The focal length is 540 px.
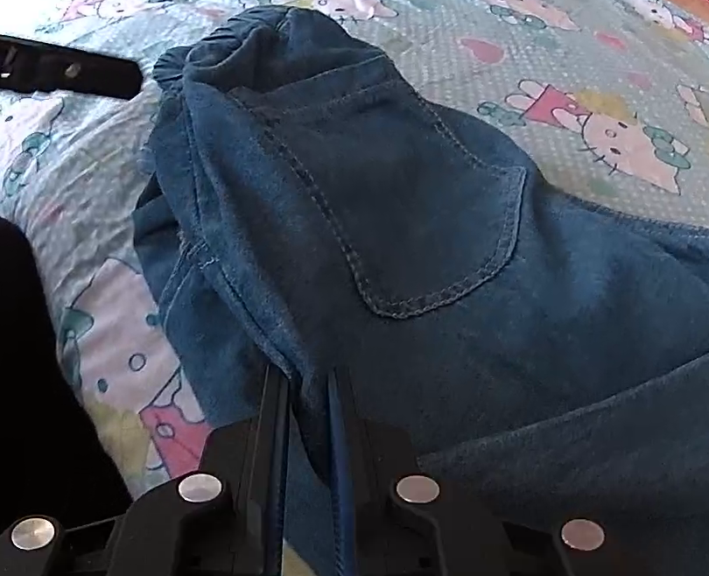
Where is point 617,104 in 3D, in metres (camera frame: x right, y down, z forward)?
(0.178, -0.118, 0.314)

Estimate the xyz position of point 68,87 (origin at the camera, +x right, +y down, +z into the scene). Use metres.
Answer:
(-0.109, -0.076, 0.175)

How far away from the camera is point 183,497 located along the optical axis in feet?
0.24

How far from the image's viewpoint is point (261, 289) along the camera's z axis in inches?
5.54

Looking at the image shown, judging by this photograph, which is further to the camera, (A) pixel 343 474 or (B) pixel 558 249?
(B) pixel 558 249

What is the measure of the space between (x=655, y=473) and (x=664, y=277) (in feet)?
0.26

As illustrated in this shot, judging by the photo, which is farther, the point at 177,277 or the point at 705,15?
the point at 705,15

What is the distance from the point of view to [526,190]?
0.680 ft

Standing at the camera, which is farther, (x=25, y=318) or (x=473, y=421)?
(x=25, y=318)

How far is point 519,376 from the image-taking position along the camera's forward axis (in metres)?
0.17

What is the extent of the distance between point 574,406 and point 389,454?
95 millimetres

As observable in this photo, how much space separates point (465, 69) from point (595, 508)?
281mm

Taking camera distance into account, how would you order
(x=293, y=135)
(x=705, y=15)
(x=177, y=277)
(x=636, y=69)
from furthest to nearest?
(x=705, y=15), (x=636, y=69), (x=293, y=135), (x=177, y=277)

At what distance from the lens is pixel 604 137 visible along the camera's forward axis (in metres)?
0.29

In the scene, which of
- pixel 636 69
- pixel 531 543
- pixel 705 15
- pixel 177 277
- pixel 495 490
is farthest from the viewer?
pixel 705 15

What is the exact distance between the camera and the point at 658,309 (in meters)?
0.17

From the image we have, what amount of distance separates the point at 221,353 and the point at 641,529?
14.4cm

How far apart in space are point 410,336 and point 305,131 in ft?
0.30

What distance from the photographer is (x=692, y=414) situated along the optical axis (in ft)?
0.49

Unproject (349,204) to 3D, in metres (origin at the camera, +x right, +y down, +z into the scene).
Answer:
(-0.002, -0.030, 0.195)

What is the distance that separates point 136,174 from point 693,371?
0.848 ft

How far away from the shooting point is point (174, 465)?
17.5cm

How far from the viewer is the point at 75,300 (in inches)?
8.45
